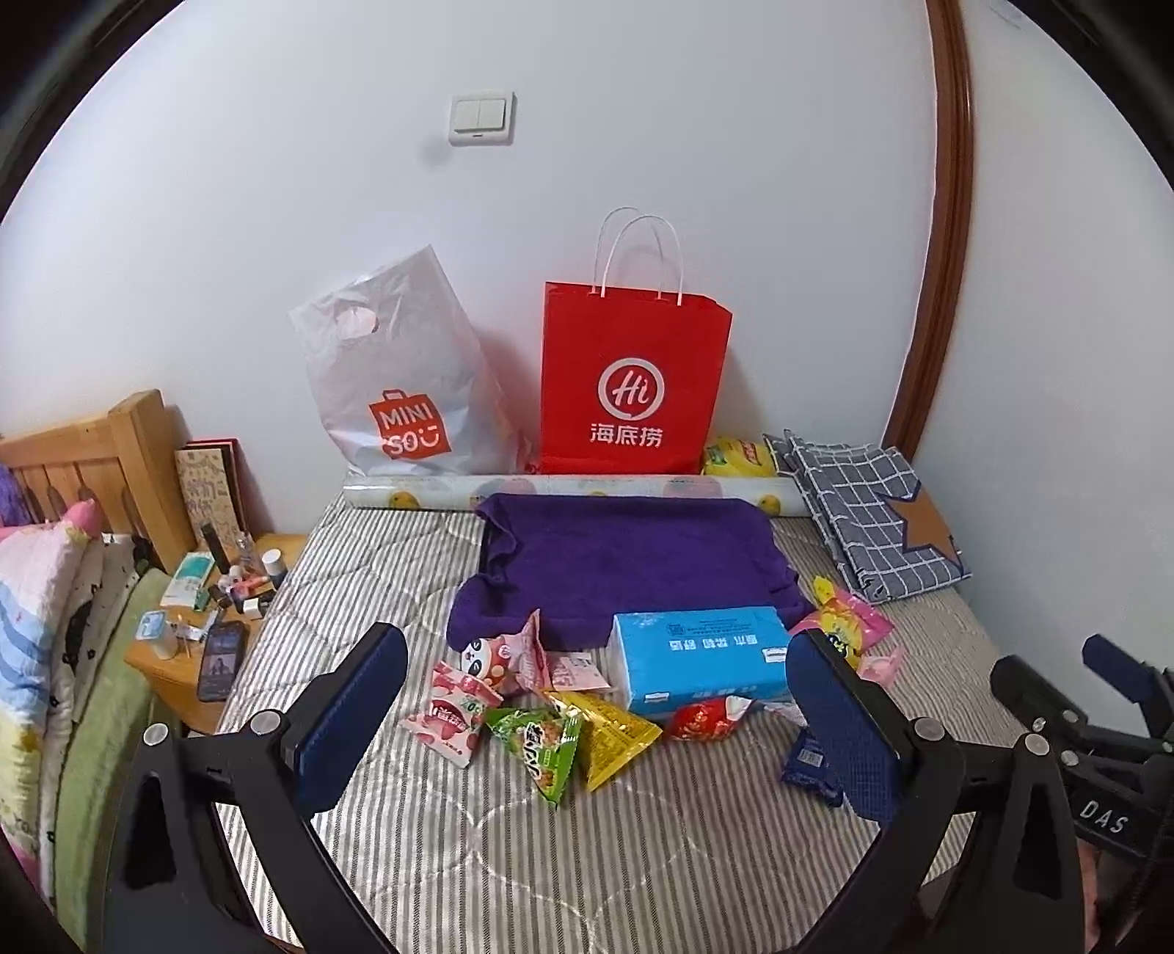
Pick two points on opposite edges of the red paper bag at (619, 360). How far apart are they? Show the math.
Physical size ~ 22.5 cm
Edges: (542, 357), (722, 365)
Size in the image = sqrt((722 - 542)**2 + (365 - 357)**2) = 180 px
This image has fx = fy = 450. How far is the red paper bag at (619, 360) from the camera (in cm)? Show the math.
Depth = focal length * physical size / size in the image = 450 * 22.5 / 180 = 56.2 cm
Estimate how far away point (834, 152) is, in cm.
48.4
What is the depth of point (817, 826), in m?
0.256
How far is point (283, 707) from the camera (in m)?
0.297
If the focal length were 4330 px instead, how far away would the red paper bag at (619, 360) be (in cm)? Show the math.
Depth = focal length * physical size / size in the image = 4330 * 22.5 / 180 = 541.2 cm
